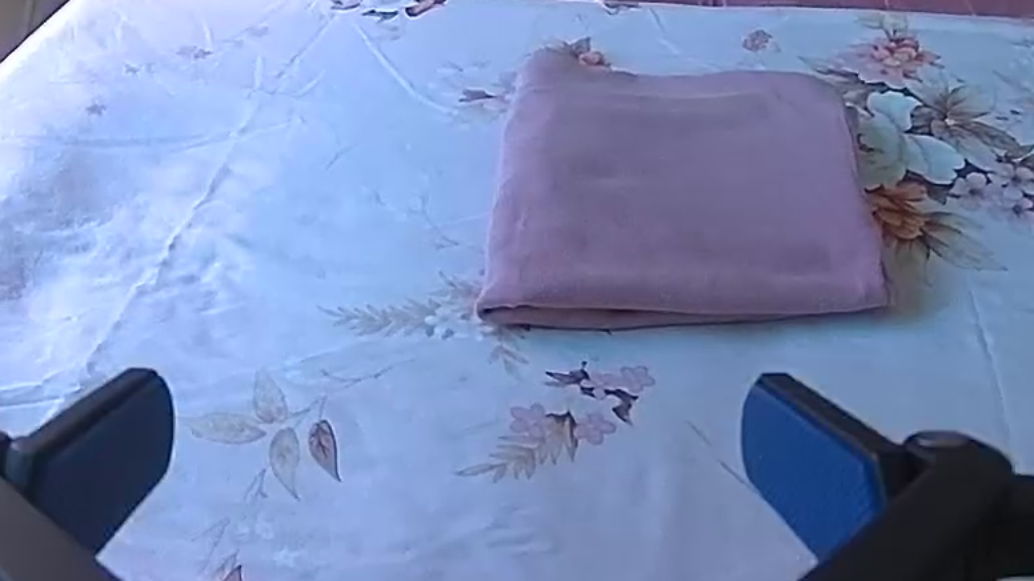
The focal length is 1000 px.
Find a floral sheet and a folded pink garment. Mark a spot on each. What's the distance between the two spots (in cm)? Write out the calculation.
Floral sheet: at (89, 207), depth ≈ 68.9 cm
Folded pink garment: at (682, 200), depth ≈ 61.0 cm
Difference in the image plane ≈ 40.9 cm
Depth difference = 68.9 - 61.0 = 7.9 cm
Straight-line distance = √(difference in the image plane² + depth difference²) = √(40.9² + 7.9²) = 41.7 cm
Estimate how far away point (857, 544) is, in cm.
7.7
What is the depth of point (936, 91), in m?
0.760
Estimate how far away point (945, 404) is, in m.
0.468
